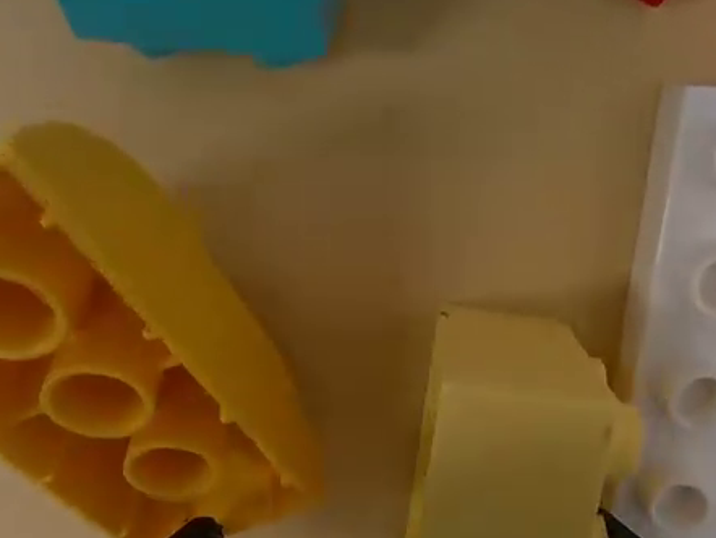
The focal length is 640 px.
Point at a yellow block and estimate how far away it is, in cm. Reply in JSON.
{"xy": [42, 286], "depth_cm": 6.8}
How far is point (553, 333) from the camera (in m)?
0.092
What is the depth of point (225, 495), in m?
0.089
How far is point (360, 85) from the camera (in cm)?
9.1
